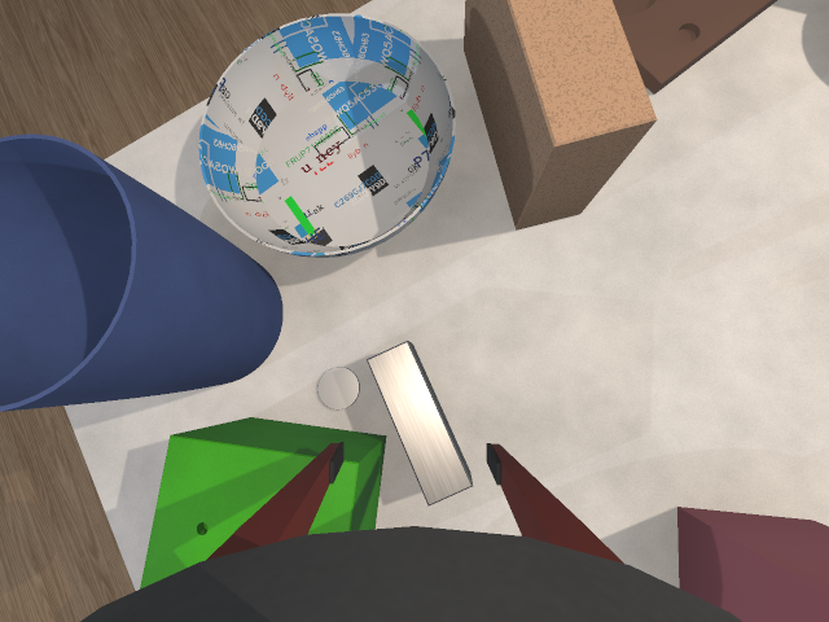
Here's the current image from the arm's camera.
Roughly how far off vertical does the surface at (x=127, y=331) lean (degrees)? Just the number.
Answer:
0
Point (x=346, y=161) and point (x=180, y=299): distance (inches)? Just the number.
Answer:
5
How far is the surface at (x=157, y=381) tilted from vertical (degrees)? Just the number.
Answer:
2
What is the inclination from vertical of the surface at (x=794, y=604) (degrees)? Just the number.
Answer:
0
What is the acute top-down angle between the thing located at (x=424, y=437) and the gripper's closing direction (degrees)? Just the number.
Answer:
65
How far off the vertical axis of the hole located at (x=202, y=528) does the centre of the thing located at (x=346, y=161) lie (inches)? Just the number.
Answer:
7
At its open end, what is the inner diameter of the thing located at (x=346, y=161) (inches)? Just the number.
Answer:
5
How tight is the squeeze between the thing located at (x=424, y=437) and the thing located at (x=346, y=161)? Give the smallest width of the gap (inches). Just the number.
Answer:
2
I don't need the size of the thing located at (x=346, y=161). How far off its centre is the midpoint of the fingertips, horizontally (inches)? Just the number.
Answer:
6
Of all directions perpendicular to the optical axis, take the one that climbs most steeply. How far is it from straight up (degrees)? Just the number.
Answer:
80
